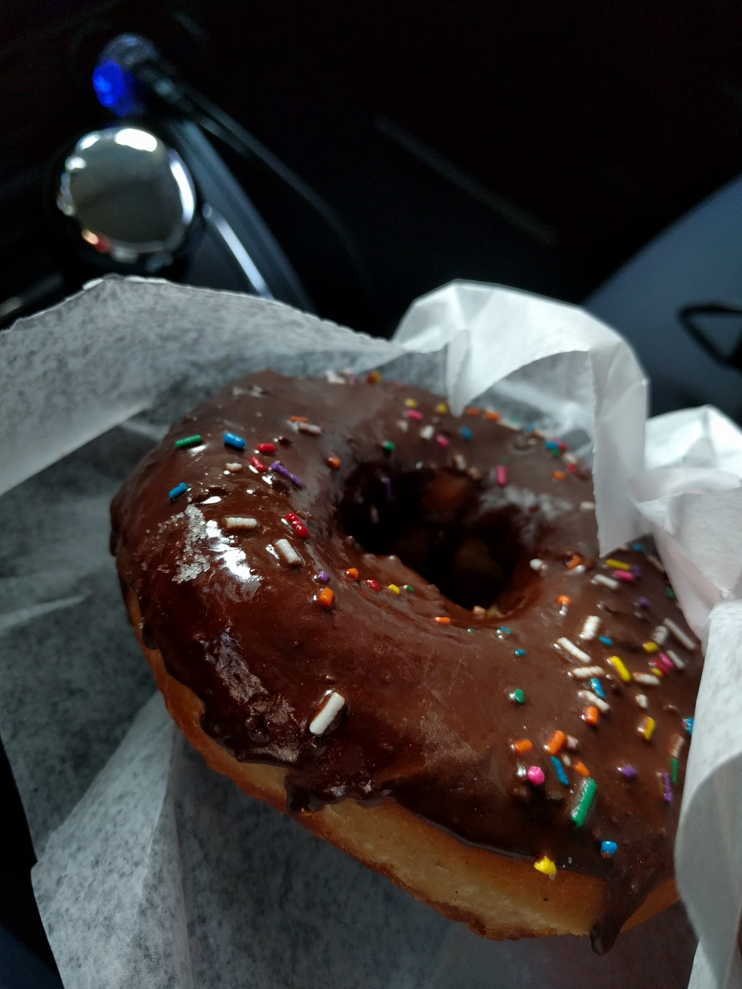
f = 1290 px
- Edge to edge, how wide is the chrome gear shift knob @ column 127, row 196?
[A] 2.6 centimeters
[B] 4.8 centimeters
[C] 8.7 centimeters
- B
